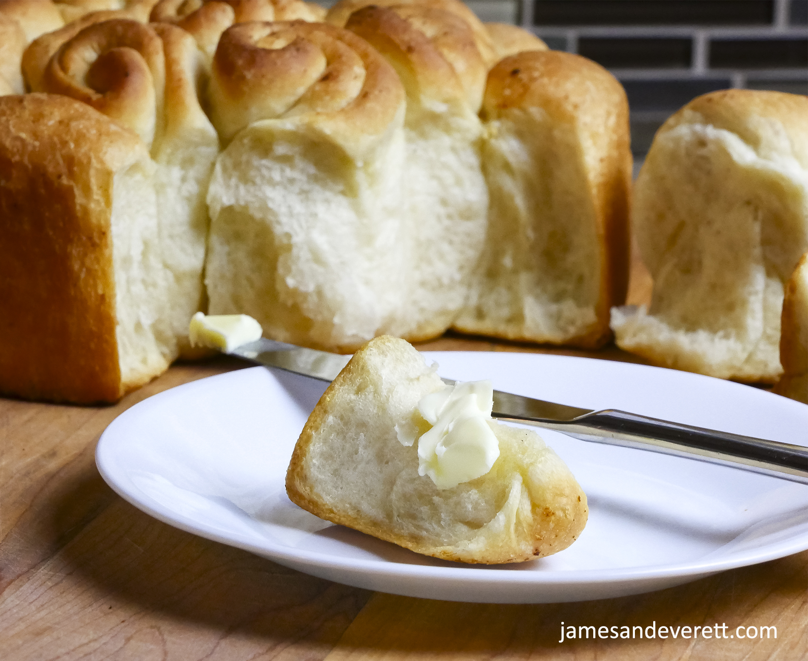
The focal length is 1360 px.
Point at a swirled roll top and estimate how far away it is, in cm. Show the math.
Position in the image: (303, 81)
Edges: (212, 66), (403, 97)
Size in pixels = √((403 - 212)² + (97 - 66)²) = 193 px
True size ≈ 5.6 cm
Depth = focal length × true size / size in pixels = 1360 × 5.6 / 193 = 39.5 cm
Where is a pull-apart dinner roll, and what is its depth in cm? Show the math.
Position in the image: (435, 155)
Edges: (420, 2), (447, 327)
Size in pixels = √((447 - 420)² + (327 - 2)²) = 326 px
True size ≈ 10.3 cm
Depth = focal length × true size / size in pixels = 1360 × 10.3 / 326 = 43.0 cm
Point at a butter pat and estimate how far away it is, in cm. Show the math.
Position in the image: (457, 434)
Edges: (446, 488), (469, 381)
Size in pixels = √((469 - 446)² + (488 - 381)²) = 109 px
True size ≈ 2.2 cm
Depth = focal length × true size / size in pixels = 1360 × 2.2 / 109 = 27.4 cm
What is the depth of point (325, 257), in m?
0.402
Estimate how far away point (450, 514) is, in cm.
28.0
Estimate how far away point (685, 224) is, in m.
0.431
